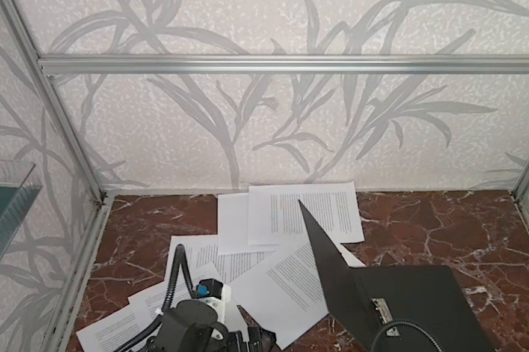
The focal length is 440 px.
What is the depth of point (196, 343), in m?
0.574
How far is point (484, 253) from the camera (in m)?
1.114
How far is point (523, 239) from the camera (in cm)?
115.1
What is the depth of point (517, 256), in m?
1.110
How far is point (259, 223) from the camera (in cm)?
116.6
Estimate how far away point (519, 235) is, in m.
1.159
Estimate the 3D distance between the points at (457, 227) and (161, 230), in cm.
78.2
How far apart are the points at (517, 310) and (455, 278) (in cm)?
14.8
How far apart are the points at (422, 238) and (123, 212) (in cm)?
80.1
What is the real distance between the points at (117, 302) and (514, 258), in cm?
96.8
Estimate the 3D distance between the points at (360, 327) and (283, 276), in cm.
21.8
